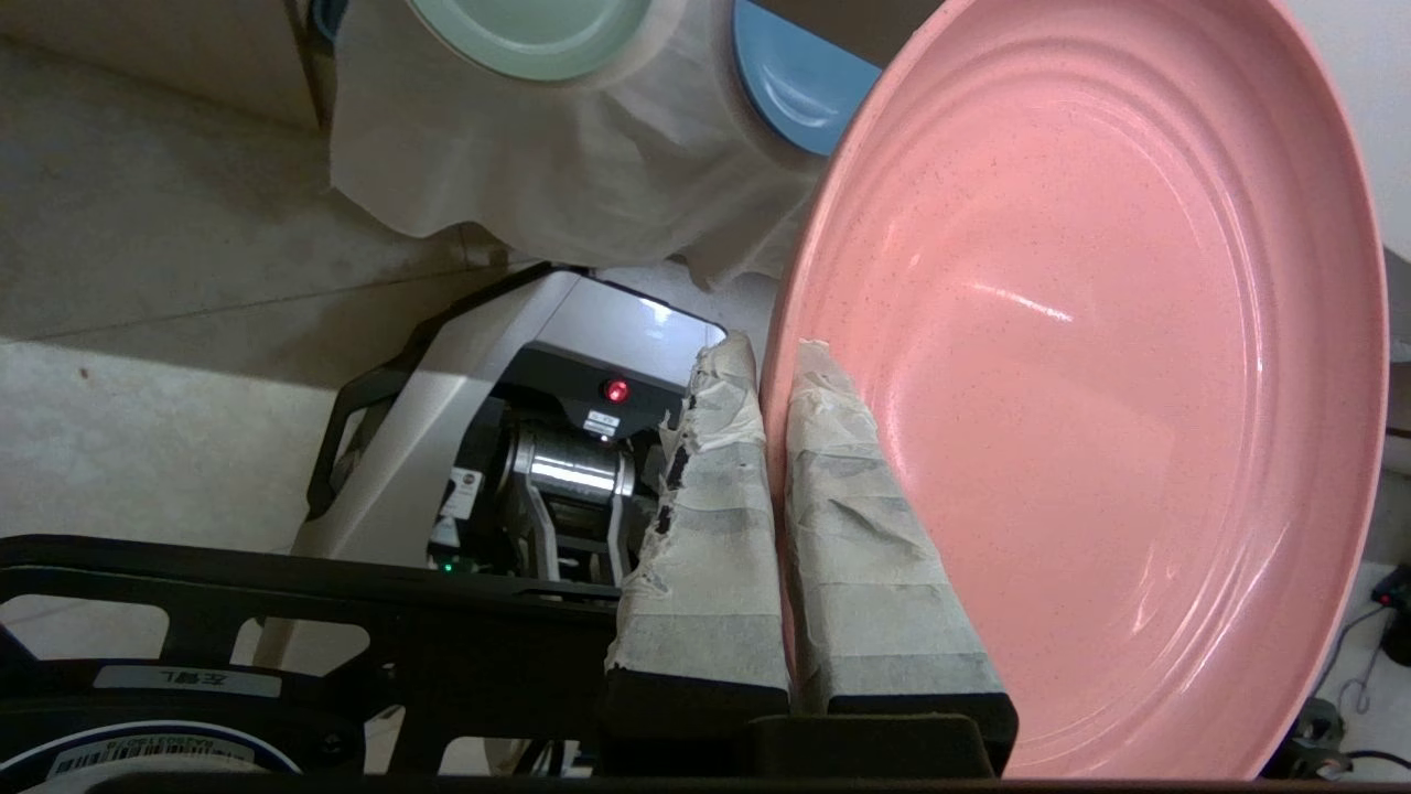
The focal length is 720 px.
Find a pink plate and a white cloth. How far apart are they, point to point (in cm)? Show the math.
Pink plate: at (1089, 290), depth ≈ 17.3 cm
White cloth: at (620, 167), depth ≈ 64.6 cm
Offset in the image plane ≈ 25.3 cm
Depth offset = 64.6 − 17.3 = 47.3 cm
Total distance = √(offset in the image plane² + depth offset²) = √(25.3² + 47.3²) = 53.6 cm
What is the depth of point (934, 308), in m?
0.161
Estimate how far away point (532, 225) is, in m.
0.731
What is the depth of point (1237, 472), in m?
0.190
